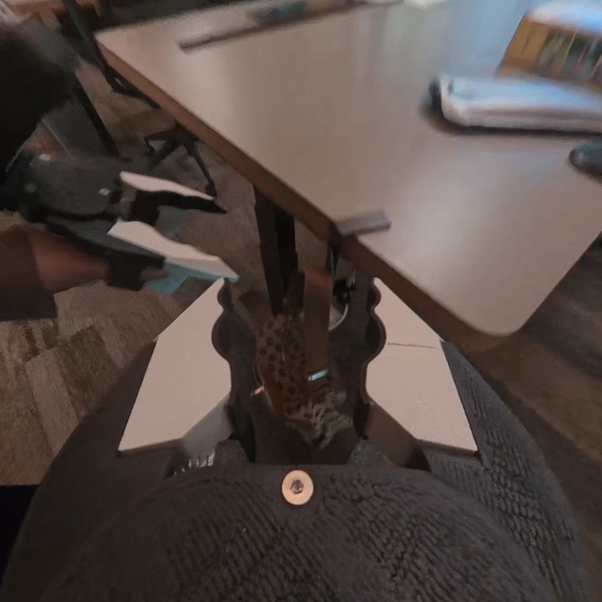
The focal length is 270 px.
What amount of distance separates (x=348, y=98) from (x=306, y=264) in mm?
888

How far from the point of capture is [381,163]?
27.0 cm

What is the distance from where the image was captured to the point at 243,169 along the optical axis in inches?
11.92

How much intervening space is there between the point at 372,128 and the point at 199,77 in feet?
0.866

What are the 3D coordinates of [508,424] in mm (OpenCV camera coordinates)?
(50, 30, 65)

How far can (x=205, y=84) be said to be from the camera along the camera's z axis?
366 millimetres

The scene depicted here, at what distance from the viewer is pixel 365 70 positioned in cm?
39.3

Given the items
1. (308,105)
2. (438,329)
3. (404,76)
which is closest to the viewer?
(438,329)

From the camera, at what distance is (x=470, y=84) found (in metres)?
0.318

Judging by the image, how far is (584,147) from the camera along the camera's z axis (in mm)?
275

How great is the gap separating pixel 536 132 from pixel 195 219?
1.367 m

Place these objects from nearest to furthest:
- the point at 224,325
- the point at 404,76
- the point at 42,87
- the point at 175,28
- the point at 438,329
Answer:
1. the point at 224,325
2. the point at 42,87
3. the point at 438,329
4. the point at 404,76
5. the point at 175,28

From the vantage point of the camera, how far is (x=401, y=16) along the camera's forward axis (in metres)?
0.533

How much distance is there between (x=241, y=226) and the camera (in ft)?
4.437

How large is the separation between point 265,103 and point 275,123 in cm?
5.3

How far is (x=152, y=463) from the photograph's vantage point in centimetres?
5.7

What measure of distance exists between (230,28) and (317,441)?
2.577ft

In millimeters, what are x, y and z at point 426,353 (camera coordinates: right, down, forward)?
(40, 17, 85)

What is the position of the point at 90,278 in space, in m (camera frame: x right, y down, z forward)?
(-0.176, -0.018, 0.223)

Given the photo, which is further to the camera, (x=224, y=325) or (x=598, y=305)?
(x=598, y=305)

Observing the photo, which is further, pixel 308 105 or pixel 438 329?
pixel 308 105

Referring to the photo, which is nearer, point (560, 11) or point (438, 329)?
point (438, 329)
